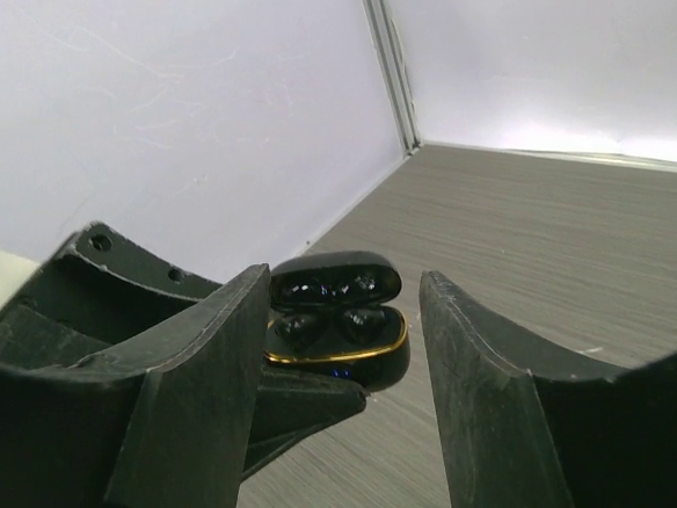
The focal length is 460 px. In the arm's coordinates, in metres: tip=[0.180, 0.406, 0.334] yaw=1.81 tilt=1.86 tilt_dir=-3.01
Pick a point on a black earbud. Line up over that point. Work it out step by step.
Black earbud: pixel (361, 325)
Spot straight below the gripper: (357, 318)
Offset right in the picture ≈ 0.000 m
Offset up in the picture ≈ -0.002 m
Picture right, in the arm's axes = (cos(yaw), sin(yaw)) = (cos(1.81), sin(1.81)) = (-0.237, 0.972)
Picture up, in the arm's axes = (-sin(yaw), cos(yaw)) = (-0.972, -0.237)
Move = offset right × picture right + offset up × picture up = 0.000 × (-0.237, 0.972) + (-0.002) × (-0.972, -0.237) = (0.002, 0.000) m
Goal = tip + move = (0.180, 0.406) + (0.002, 0.000) = (0.182, 0.406) m
Length of the move = √(0.002² + 0.000²) = 0.002 m
Lined up before the move (within 0.02 m)? 0.002 < 0.02, so yes
